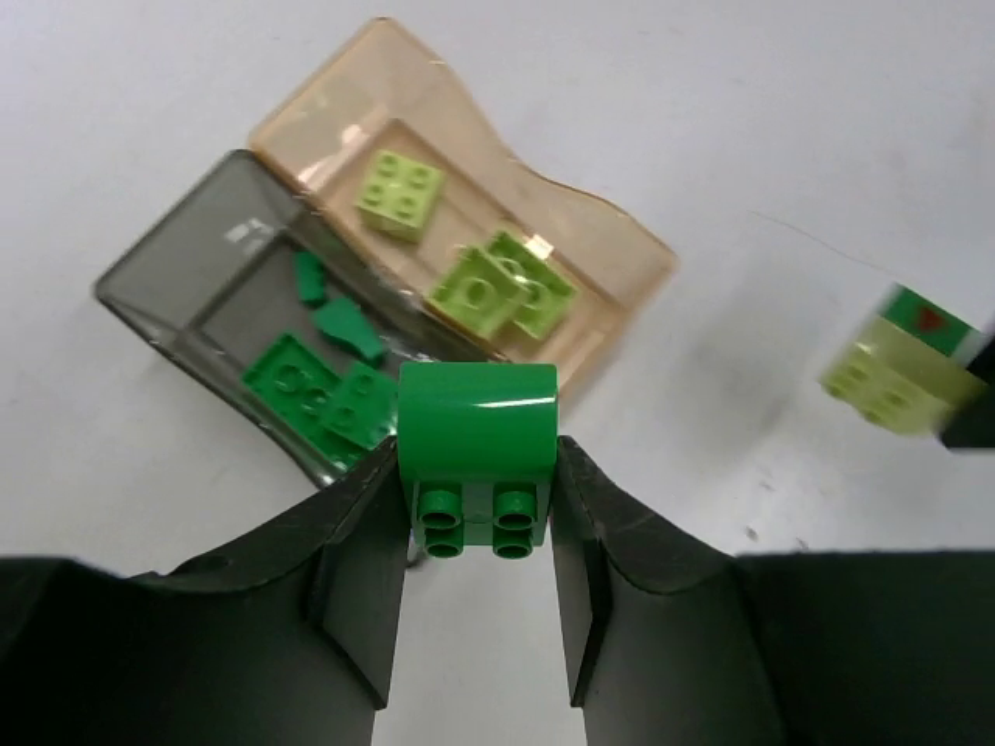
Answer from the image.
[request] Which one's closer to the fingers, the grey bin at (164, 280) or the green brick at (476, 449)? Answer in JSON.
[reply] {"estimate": "green brick"}
